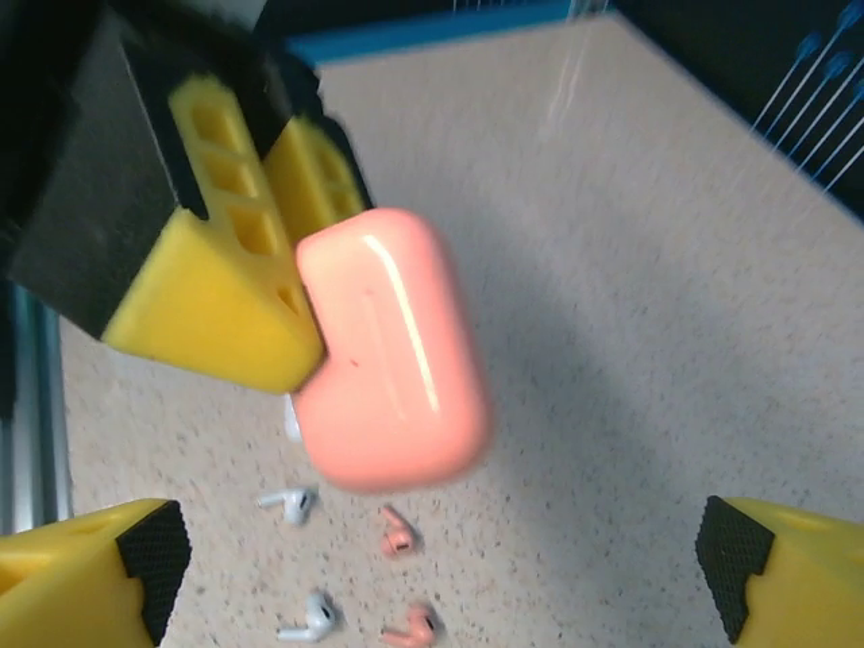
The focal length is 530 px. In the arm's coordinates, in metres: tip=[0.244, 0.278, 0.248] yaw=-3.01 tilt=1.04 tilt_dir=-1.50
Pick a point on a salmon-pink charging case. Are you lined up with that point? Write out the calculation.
Salmon-pink charging case: pixel (394, 417)
Going straight down, the gripper lands at: (402, 624)
Offset right in the image: about -0.009 m
Offset up in the image: about 0.020 m
Image right, in the arm's axes = (cos(yaw), sin(yaw)) = (cos(-3.01), sin(-3.01)) = (-0.991, -0.131)
Image up, in the arm's axes = (-sin(yaw), cos(yaw)) = (0.131, -0.991)
Move = offset right * image right + offset up * image up = -0.009 * (-0.991, -0.131) + 0.020 * (0.131, -0.991) = (0.012, -0.019) m
Target = tip + move = (0.244, 0.278) + (0.012, -0.019) = (0.256, 0.259) m
Length of the move = sqrt(0.012^2 + (-0.019)^2) = 0.022 m
Lined up (within 0.02 m)? 0.022 >= 0.02, so no
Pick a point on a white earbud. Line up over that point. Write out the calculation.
White earbud: pixel (294, 500)
Going straight down, the gripper lands at: (402, 624)
Offset right in the image: about -0.068 m
Offset up in the image: about 0.067 m
Image right, in the arm's axes = (cos(yaw), sin(yaw)) = (cos(-3.01), sin(-3.01)) = (-0.991, -0.131)
Image up, in the arm's axes = (-sin(yaw), cos(yaw)) = (0.131, -0.991)
Move = offset right * image right + offset up * image up = -0.068 * (-0.991, -0.131) + 0.067 * (0.131, -0.991) = (0.076, -0.057) m
Target = tip + move = (0.244, 0.278) + (0.076, -0.057) = (0.320, 0.221) m
Length of the move = sqrt(0.076^2 + (-0.057)^2) = 0.095 m
Lined up before the move (within 0.02 m)? 0.095 >= 0.02, so no
